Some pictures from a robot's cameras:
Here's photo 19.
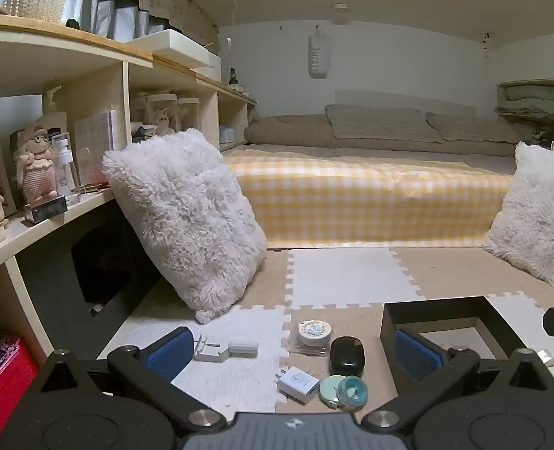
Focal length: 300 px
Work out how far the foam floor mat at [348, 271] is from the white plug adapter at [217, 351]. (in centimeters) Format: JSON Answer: {"estimate_cm": 38.8}
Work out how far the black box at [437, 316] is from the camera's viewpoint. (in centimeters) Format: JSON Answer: {"estimate_cm": 44.9}
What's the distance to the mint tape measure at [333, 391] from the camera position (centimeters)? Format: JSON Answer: {"estimate_cm": 35.2}
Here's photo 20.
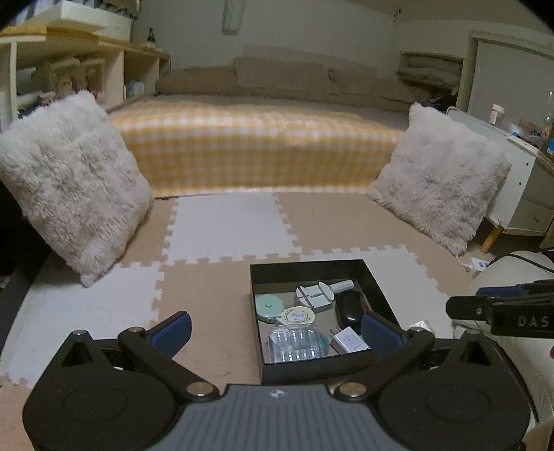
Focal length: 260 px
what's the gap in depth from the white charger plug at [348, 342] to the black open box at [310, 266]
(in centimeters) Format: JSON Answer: {"estimate_cm": 7.6}
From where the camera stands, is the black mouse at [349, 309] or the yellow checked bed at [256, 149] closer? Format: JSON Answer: {"estimate": "black mouse"}
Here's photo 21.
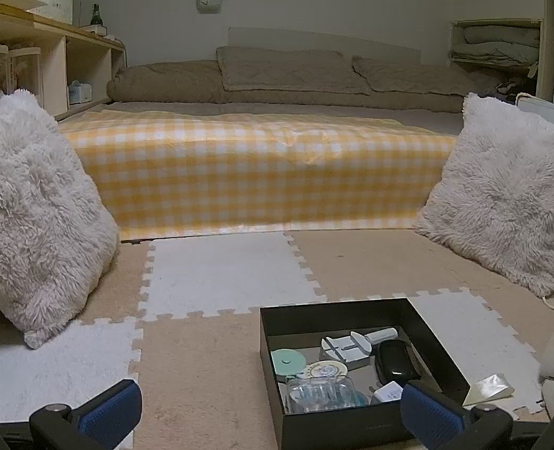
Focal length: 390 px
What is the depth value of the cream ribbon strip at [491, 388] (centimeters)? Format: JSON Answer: {"estimate_cm": 40.7}
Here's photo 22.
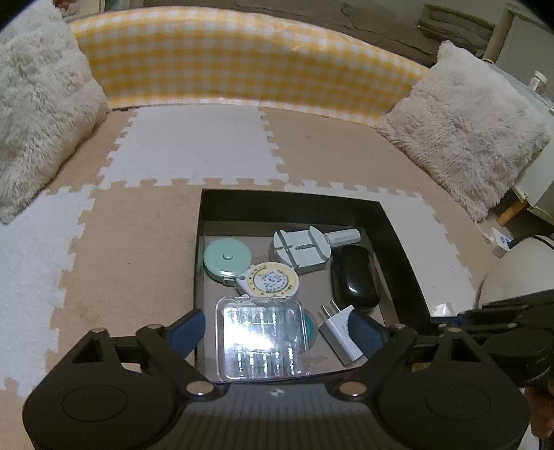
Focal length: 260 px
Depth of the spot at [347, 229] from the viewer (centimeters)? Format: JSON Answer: {"estimate_cm": 30.8}
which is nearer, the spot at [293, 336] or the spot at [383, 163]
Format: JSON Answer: {"estimate": "spot at [293, 336]"}
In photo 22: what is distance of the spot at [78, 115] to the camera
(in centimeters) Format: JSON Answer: {"estimate_cm": 29.2}
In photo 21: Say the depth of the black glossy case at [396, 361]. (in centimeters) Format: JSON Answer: {"estimate_cm": 43.2}
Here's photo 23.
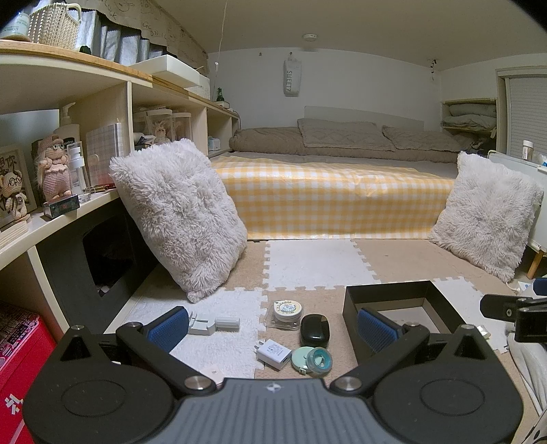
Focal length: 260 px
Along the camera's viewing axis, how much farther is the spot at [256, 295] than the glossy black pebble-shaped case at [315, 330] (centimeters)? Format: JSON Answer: {"estimate_cm": 15.2}
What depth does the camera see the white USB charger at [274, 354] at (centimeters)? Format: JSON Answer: {"estimate_cm": 38.3}
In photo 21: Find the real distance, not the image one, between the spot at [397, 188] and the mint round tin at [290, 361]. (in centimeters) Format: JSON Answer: {"estimate_cm": 55.2}
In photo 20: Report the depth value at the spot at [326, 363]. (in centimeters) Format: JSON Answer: {"estimate_cm": 29.0}
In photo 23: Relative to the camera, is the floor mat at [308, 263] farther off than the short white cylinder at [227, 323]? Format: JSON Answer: {"estimate": true}
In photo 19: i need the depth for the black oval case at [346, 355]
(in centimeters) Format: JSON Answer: {"estimate_cm": 39.9}
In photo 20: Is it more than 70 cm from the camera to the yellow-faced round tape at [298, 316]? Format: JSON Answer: {"estimate": false}
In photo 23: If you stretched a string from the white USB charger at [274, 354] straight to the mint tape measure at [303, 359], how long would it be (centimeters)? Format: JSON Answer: {"estimate_cm": 4.8}
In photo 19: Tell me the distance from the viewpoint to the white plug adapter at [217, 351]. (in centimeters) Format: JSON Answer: {"estimate_cm": 44.1}
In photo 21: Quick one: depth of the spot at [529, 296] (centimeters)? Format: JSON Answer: {"estimate_cm": 63.9}
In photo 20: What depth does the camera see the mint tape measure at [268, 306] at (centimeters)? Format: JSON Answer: {"estimate_cm": 40.6}
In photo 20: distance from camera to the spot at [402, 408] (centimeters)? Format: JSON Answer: {"estimate_cm": 4.8}
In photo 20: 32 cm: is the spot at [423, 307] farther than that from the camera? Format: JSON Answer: {"estimate": true}
